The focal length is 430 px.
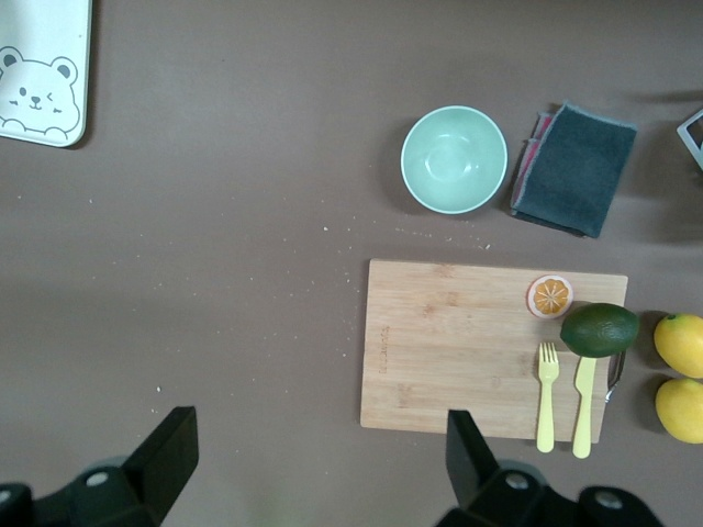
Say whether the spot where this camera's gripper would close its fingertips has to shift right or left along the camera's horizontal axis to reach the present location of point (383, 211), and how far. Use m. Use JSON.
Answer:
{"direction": "right", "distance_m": 0.049}

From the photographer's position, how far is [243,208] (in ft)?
1.836

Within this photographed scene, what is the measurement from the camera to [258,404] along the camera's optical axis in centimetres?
61.1

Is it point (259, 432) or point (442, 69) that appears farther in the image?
point (259, 432)

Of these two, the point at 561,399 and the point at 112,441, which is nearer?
the point at 561,399

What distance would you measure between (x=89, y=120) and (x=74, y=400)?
405mm

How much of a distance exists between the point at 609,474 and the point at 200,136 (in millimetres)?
729

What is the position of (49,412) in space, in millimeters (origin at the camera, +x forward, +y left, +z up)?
(633, 458, -221)

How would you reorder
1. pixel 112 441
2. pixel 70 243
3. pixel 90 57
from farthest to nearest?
pixel 112 441 → pixel 70 243 → pixel 90 57

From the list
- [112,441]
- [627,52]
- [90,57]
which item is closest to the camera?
[627,52]

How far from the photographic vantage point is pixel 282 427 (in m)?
0.616

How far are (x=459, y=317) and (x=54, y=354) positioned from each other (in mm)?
582

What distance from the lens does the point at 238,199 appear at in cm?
55.8

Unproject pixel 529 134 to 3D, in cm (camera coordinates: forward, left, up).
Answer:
(52.0, -21.6, 16.1)

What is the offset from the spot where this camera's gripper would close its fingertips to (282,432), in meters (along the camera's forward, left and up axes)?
(0.454, 0.093, -0.183)

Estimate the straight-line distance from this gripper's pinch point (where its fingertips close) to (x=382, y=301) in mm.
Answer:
396

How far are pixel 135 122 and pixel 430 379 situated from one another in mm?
514

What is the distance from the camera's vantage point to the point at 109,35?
529 mm

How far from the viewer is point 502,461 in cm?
60.2

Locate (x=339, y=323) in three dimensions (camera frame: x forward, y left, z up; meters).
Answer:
(0.580, 0.019, -0.079)

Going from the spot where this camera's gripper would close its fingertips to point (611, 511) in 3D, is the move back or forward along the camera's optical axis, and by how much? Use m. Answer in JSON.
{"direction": "back", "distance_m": 0.072}

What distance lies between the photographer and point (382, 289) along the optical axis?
55.4 centimetres

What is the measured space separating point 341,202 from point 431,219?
118 millimetres

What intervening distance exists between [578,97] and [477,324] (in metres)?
0.305

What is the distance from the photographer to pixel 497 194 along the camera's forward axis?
1.759 ft

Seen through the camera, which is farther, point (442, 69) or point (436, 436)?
point (436, 436)

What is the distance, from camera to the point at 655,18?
0.489m
